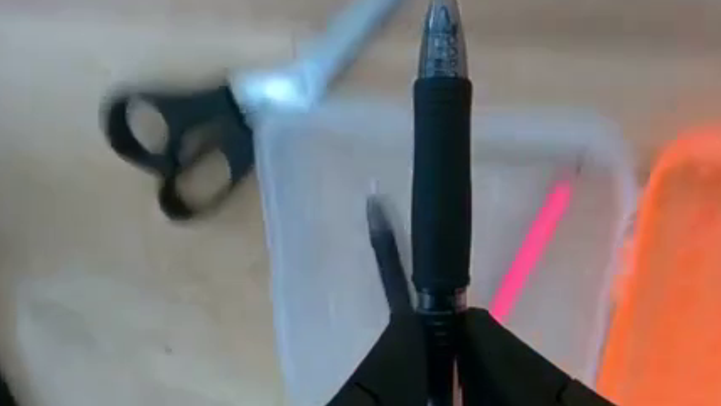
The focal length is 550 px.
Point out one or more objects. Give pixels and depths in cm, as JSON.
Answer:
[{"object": "pink pen", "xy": [533, 250], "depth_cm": 21.5}, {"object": "dark pen", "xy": [440, 144], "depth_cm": 9.6}]

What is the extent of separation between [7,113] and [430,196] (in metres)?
0.29

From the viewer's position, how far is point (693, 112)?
0.17 m

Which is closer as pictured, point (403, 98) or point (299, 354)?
point (403, 98)

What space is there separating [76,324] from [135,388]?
59mm

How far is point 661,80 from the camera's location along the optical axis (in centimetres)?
17.3

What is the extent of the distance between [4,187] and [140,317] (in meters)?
0.11

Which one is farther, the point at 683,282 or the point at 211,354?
the point at 211,354

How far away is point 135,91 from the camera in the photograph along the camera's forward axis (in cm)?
25.0

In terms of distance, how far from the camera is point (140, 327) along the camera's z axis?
1.128 feet

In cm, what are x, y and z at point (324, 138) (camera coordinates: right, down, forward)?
(-1.5, -2.6, 23.1)

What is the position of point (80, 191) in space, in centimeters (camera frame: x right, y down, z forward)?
(-15.5, -0.6, 30.8)

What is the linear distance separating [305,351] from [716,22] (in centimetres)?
23.3

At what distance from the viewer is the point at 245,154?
244 mm

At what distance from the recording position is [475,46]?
0.631ft

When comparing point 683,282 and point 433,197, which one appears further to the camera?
point 683,282

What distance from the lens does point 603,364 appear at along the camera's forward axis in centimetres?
22.3

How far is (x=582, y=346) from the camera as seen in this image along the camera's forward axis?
22.4cm
